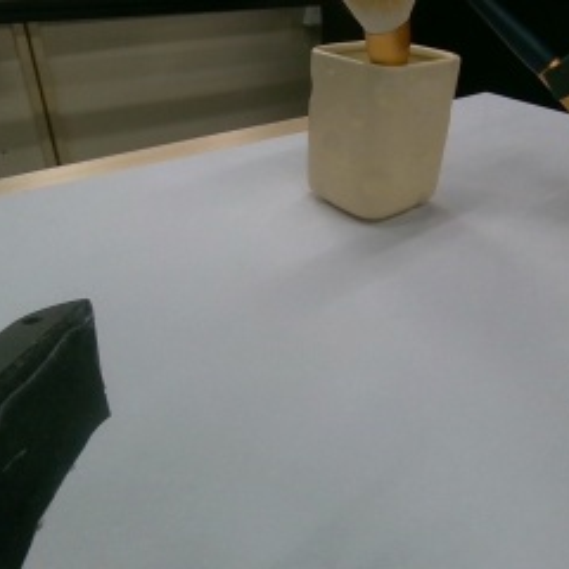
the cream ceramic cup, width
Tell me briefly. Best guess: 9.7 cm.
